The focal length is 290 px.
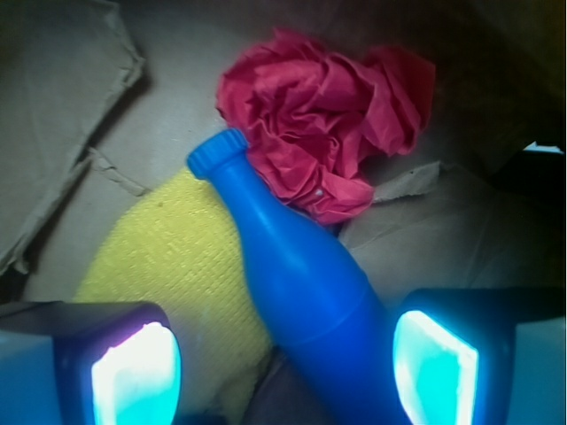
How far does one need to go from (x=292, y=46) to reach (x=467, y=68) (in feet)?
0.187

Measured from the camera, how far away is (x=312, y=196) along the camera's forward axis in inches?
3.62

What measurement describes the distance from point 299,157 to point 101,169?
79mm

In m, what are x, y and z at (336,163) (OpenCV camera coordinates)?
(0.021, -0.017, 0.092)

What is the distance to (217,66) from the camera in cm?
11.6

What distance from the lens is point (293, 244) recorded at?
76 mm

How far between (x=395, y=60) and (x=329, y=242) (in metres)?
0.057

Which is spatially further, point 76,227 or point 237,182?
point 76,227

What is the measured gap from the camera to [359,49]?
106mm

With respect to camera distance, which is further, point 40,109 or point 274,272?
point 40,109

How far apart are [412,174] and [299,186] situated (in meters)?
0.040

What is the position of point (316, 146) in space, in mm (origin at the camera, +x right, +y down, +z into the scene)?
(15, -22, 91)

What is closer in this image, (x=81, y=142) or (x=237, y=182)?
(x=237, y=182)

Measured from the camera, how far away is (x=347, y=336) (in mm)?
73

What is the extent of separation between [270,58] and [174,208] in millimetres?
57

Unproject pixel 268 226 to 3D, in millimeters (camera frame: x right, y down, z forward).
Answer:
(0, 2, 77)

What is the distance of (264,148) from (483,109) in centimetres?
7.6

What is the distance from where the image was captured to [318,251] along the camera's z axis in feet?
0.250

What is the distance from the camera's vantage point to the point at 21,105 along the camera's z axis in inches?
4.43

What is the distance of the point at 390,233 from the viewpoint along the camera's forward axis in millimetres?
106

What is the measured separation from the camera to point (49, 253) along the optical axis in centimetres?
11.1
